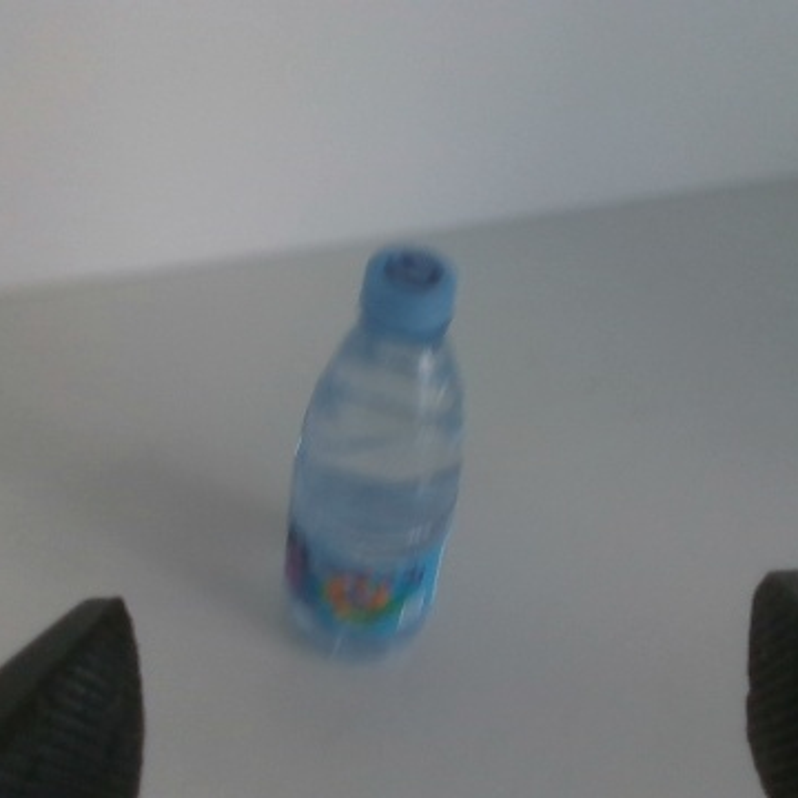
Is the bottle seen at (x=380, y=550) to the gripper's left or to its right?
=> left
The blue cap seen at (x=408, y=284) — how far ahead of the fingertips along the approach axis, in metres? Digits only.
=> 0.211
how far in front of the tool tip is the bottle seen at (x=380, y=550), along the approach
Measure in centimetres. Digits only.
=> 22.6
